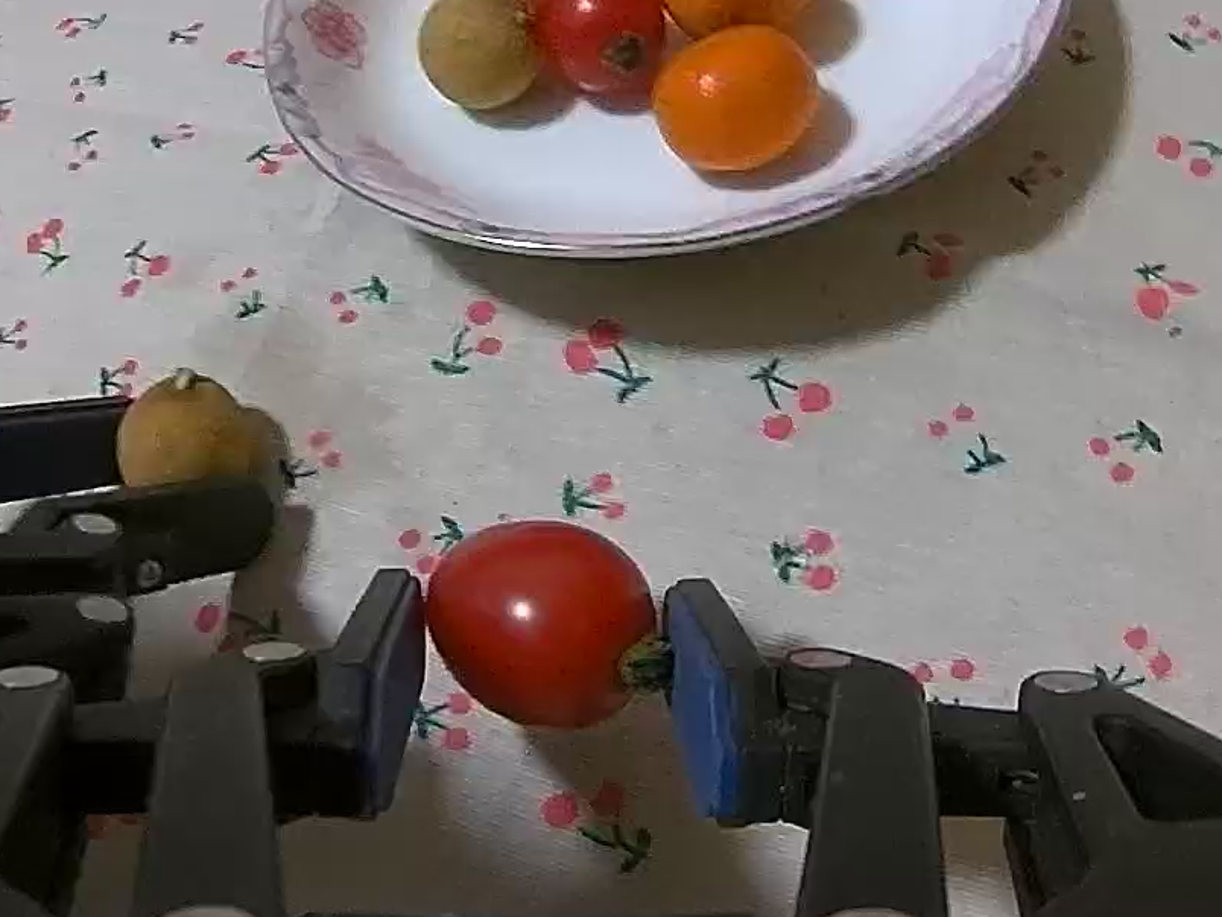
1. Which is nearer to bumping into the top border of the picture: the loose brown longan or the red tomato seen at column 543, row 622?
the loose brown longan
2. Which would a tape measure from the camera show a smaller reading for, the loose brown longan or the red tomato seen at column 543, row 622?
the red tomato
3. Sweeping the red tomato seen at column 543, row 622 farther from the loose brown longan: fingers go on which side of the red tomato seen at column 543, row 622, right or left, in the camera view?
left
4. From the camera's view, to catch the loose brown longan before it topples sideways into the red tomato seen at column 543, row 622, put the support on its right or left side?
right
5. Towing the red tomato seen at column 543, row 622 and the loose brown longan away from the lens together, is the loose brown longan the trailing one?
no
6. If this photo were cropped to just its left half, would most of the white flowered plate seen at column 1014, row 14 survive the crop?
no
